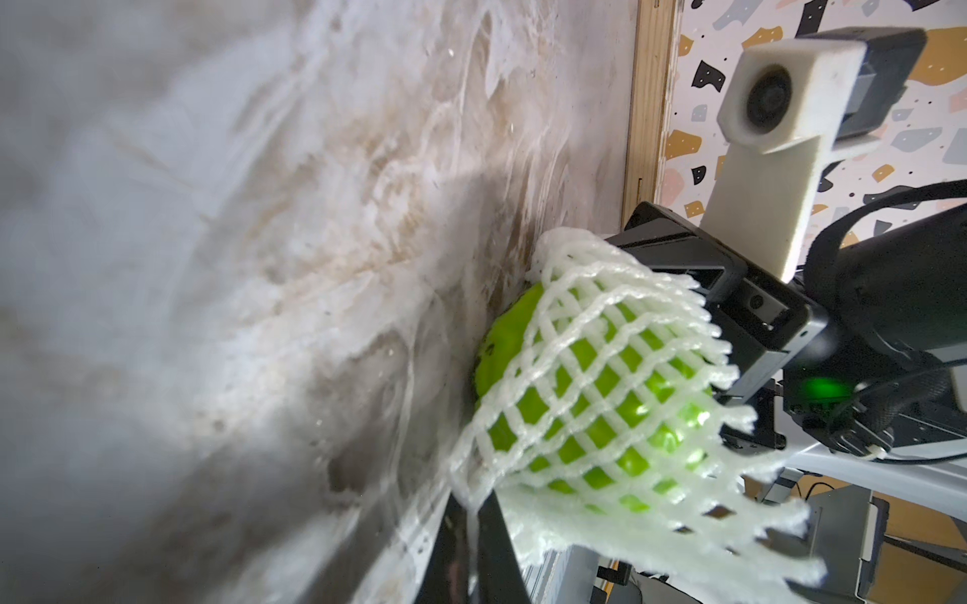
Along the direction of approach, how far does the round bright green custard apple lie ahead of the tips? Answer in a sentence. To be level with the round bright green custard apple, the gripper must still advance 0.9 inches.
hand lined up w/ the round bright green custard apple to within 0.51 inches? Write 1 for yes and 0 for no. 0
